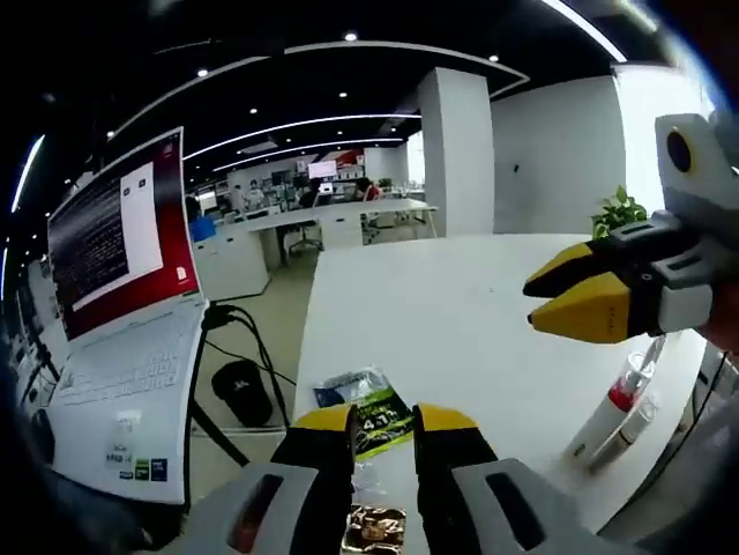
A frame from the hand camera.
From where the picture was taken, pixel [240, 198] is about 4.54 m away.
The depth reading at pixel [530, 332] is 0.44 m.
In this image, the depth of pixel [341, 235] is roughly 2.30 m.
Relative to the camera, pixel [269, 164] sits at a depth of 4.74 m.
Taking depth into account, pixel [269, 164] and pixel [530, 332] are 6.04 m apart.
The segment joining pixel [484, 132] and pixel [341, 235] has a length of 2.10 m.
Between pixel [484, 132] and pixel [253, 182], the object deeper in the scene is pixel [253, 182].
